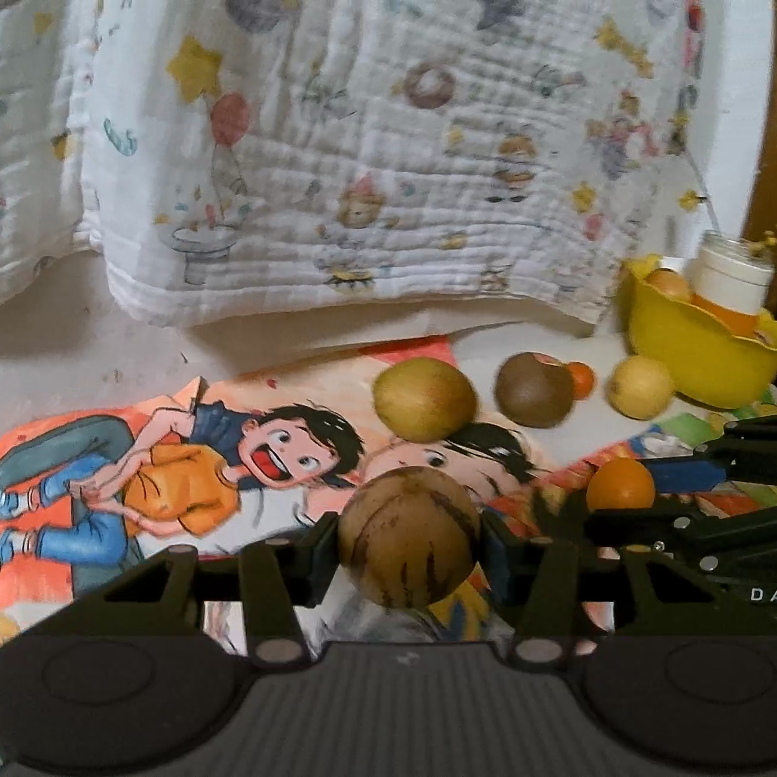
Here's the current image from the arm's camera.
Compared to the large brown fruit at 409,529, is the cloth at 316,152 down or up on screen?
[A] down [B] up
B
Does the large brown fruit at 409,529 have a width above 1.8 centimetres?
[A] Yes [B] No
A
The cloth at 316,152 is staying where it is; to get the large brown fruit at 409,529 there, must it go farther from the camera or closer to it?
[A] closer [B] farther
B
